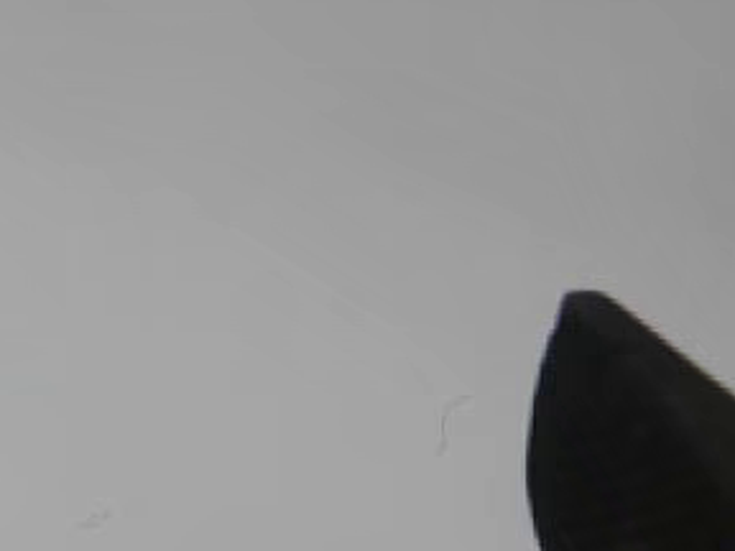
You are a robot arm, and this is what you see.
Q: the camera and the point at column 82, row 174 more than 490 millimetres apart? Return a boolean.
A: False
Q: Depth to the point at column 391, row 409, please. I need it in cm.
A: 36.0
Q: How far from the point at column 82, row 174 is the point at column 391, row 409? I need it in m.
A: 0.119
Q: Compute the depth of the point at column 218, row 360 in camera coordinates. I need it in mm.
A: 358
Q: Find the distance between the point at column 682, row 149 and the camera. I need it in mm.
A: 428
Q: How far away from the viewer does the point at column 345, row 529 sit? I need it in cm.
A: 34.0
